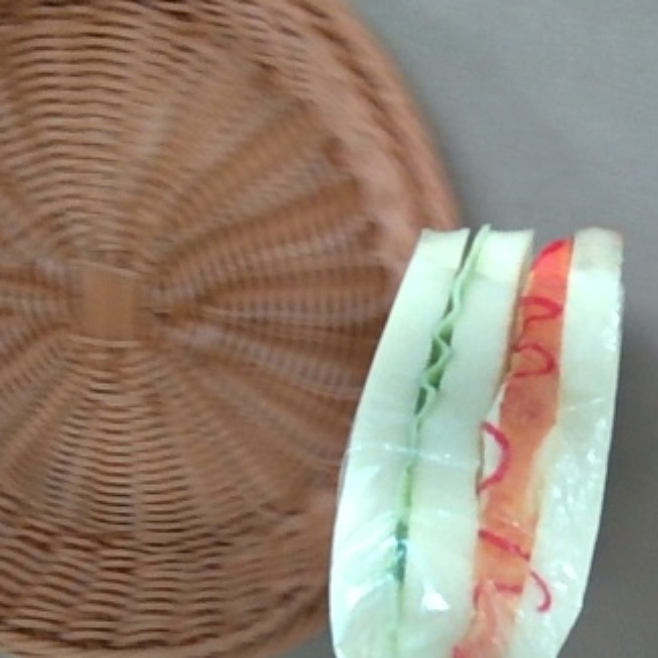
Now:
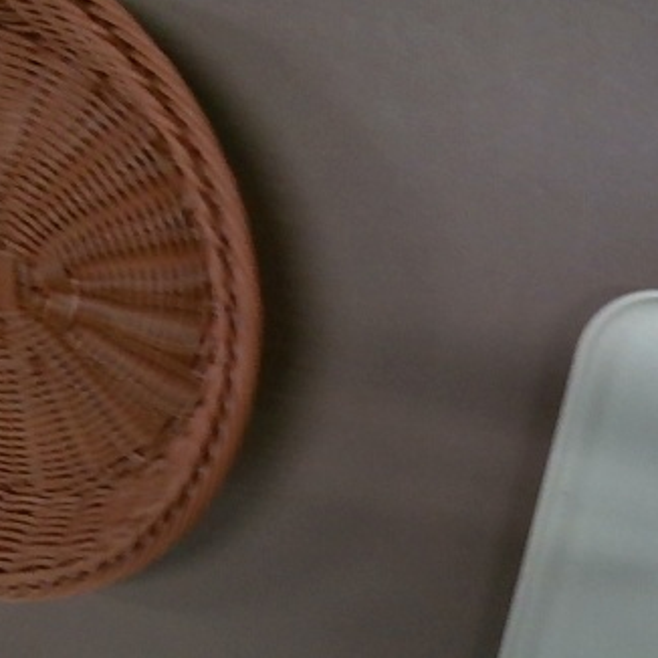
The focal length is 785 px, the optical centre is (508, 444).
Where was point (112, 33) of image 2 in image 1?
[321, 24]
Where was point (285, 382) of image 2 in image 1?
hidden
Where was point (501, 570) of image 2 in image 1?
out of view
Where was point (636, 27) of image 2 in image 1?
out of view
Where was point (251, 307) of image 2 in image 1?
hidden
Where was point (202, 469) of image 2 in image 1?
hidden
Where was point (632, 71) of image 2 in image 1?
out of view
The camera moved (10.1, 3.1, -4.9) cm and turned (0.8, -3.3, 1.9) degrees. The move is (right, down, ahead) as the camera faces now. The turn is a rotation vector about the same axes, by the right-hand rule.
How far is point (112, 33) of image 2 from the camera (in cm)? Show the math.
In image 1: (321, 24)
Lens distortion: small
With the camera's turn undone = (321, 24) rotated by (-0.8, 3.3, -1.9) degrees = (356, 49)
Shift in x = 356 − 112 = 244 px
Pixels from centre = 356 − 508 = -152 px
Depth = (focal length × move right − pixels from centre × move ahead) / shift = (785 × 10.1 − (-152) × (-4.9)) / 244 = (7928.5 − 744.8) / 244 = 7183.7 / 244 = 29.4 cm
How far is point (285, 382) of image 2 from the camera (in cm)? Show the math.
In image 1: hidden, so can't triangulate
Depth by eye ≈ 37.9 cm
